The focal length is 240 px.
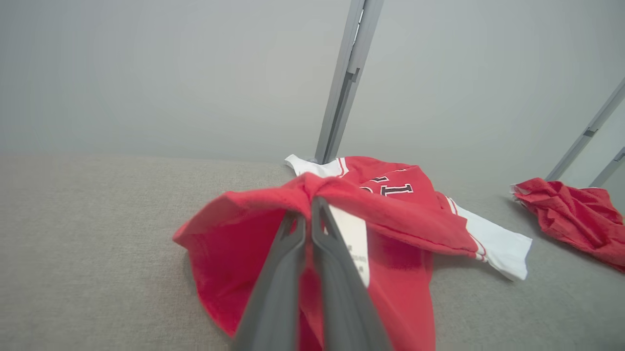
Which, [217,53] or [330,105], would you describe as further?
[330,105]

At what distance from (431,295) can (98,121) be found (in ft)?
2.187

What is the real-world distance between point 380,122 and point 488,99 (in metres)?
0.331

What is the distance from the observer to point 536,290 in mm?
250

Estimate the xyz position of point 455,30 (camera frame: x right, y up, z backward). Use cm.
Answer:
(34.8, 33.8, -57.0)

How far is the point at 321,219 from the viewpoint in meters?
0.090

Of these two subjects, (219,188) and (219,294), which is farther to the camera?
(219,188)

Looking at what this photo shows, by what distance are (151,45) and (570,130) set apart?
1.253 metres

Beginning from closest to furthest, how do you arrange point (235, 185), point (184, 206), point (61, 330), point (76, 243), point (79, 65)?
1. point (61, 330)
2. point (76, 243)
3. point (184, 206)
4. point (235, 185)
5. point (79, 65)

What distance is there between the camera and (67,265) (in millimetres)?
178

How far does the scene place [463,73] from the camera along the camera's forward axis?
0.630m

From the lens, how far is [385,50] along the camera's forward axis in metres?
0.569

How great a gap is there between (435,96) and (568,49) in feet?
1.370

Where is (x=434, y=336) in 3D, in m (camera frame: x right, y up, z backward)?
(0.095, -0.129, -0.183)

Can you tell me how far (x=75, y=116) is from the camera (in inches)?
19.09

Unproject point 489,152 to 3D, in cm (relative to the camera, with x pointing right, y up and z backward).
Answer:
(58.8, 5.9, -78.7)

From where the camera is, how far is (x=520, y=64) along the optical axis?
642 millimetres

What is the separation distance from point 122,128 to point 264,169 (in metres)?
0.387

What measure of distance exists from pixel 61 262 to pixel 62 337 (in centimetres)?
6.5

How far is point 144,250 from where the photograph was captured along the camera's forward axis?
203mm

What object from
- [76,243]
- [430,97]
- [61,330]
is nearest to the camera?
[61,330]

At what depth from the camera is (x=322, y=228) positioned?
3.34 inches
